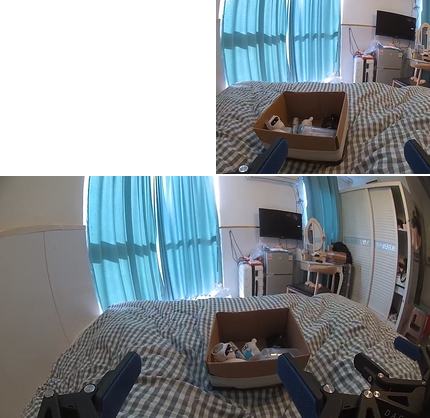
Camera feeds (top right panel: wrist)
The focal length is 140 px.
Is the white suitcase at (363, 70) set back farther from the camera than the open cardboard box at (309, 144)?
Yes.
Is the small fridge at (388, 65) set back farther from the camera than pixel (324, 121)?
Yes.
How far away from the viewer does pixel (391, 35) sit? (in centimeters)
208.4
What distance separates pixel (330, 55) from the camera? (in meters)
2.525
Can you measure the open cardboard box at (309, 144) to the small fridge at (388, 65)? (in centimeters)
198.2
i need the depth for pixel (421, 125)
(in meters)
0.319
